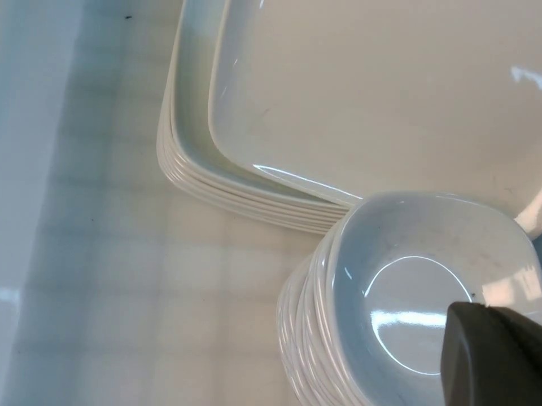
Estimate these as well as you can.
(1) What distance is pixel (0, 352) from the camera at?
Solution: 13.0 in
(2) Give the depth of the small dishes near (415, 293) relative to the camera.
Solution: 11.0 in
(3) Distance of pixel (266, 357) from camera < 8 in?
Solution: No
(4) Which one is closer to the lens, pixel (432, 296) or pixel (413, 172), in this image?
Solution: Pixel (432, 296)
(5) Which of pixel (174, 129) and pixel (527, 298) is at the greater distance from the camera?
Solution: Pixel (174, 129)
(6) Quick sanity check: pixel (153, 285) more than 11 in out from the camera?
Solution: Yes
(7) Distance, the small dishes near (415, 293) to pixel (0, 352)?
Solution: 10.2 in
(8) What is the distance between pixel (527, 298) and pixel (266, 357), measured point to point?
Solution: 7.1 in
